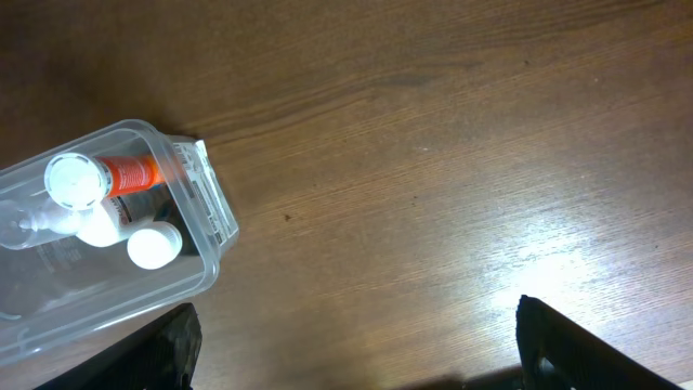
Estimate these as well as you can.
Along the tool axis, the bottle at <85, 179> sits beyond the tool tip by 11.7 centimetres.
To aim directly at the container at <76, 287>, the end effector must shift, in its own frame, down.
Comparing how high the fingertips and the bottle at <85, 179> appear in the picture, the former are lower.
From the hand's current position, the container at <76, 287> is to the left.
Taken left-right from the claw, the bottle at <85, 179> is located 15.3 centimetres left.
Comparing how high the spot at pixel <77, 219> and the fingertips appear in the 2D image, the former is higher.
